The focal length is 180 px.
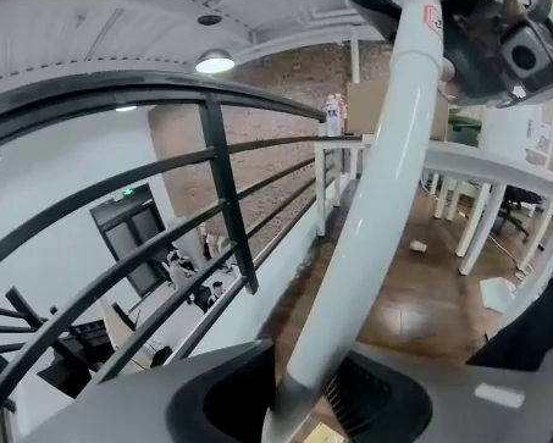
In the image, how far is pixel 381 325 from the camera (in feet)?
2.213

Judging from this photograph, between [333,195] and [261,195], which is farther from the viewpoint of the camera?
[261,195]

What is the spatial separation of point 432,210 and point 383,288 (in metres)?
1.544

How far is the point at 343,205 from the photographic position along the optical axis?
6.700 ft

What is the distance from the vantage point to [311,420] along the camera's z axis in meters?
0.386

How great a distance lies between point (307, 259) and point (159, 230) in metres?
6.033

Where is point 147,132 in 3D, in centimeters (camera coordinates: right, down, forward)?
(-377.9, -270.9, 473.2)

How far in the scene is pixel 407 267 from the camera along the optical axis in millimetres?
982

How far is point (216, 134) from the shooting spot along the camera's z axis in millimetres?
570

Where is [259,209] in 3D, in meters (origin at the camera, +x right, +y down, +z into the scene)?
(-0.403, -0.293, 4.378)

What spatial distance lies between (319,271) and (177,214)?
6.037 meters

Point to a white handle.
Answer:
[371, 214]

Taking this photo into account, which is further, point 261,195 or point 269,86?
point 261,195

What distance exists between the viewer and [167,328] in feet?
10.807

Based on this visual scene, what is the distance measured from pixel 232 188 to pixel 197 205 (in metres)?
5.133

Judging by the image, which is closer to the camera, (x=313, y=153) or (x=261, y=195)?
(x=313, y=153)

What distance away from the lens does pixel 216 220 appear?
5.195 metres

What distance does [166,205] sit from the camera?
18.815 feet
